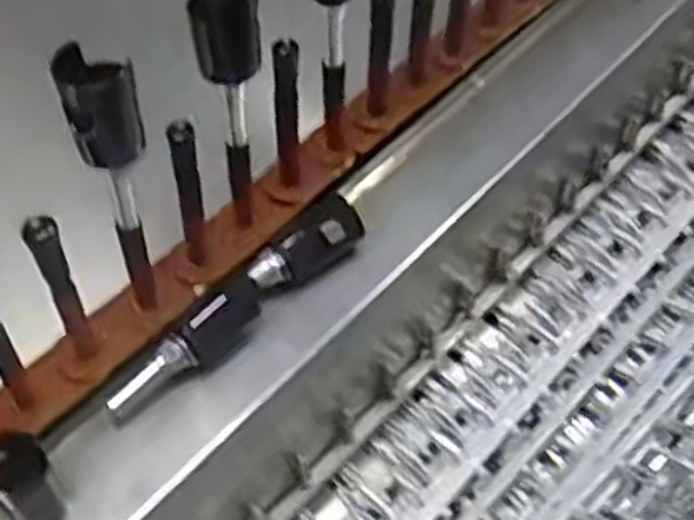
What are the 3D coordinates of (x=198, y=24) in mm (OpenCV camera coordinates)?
(-88, -139, 544)

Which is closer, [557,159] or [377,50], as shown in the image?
[377,50]

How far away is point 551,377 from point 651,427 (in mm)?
87

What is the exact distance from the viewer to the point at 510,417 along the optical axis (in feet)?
2.551

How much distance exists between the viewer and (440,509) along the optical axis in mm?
738

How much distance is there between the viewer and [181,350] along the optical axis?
639mm

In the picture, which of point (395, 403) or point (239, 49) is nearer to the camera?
point (239, 49)

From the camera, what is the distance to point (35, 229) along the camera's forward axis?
523mm

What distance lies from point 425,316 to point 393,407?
0.110m

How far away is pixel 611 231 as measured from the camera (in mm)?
912

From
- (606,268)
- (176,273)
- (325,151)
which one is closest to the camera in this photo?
(176,273)

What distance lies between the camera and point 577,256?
2.954 feet

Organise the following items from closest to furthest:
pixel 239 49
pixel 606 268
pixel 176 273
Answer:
pixel 239 49 < pixel 176 273 < pixel 606 268

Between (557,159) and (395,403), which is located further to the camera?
(557,159)

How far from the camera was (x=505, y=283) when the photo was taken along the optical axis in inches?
34.72

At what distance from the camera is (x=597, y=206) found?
931mm

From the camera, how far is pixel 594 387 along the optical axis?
821 mm

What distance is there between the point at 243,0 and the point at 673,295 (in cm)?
53.2

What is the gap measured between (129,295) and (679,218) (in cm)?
53.7

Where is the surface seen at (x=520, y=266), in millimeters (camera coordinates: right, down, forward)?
(162, 6, 889)

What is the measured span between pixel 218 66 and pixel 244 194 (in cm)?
15.1

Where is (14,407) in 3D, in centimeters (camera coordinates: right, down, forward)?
(-22.1, 9.8, 60.5)

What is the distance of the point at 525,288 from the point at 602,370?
0.333 feet
